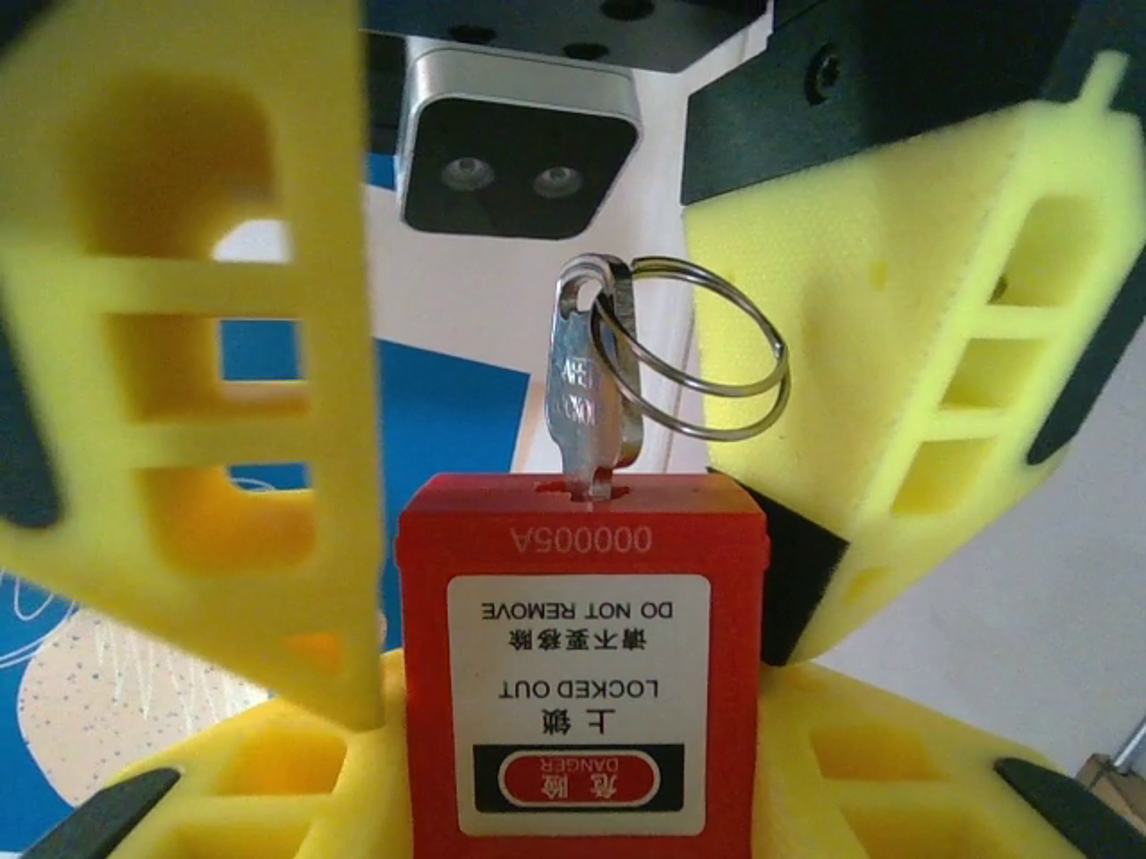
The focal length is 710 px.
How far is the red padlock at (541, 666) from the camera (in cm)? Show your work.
Real size ≈ 3.5 cm
Edge pixels: (407, 666), (758, 666)
Apparent size = 758 - 407 = 351 px
Depth = focal length * real size / apparent size = 710 * 3.5 / 351 = 7.1 cm
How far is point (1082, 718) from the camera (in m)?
0.198
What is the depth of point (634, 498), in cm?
7.6
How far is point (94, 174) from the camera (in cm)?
3.6
